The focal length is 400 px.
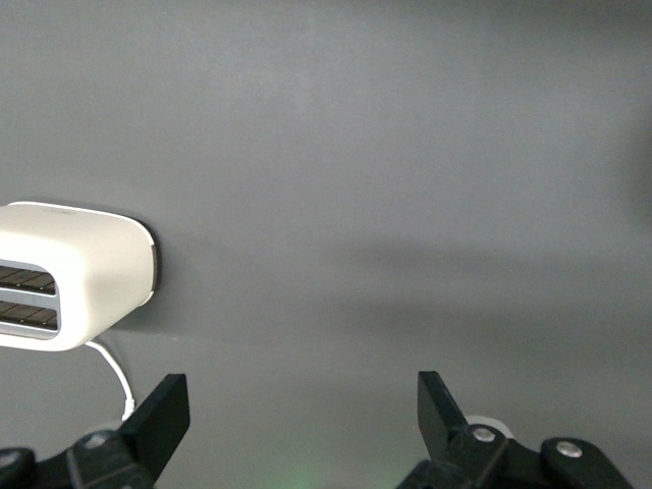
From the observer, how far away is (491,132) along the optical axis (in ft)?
1.598

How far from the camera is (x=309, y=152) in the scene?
51.2cm

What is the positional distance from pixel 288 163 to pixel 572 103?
354mm

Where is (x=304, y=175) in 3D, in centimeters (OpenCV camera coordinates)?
(-3.3, -9.6, 52.1)

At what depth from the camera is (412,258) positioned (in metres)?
0.537

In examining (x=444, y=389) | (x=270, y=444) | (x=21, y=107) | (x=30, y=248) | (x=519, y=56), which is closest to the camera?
(x=444, y=389)

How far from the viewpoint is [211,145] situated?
52.1 centimetres

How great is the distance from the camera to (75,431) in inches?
26.05

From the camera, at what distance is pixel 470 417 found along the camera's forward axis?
0.591 metres

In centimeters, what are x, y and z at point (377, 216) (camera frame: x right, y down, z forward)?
(6.4, -4.3, 52.6)

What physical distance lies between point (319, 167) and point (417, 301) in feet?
0.746

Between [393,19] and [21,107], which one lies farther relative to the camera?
[21,107]

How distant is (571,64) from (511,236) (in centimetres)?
21.4

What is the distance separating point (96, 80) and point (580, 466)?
2.029ft

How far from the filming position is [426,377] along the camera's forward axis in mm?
150

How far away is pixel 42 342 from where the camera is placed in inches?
16.98

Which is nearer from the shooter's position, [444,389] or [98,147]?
[444,389]
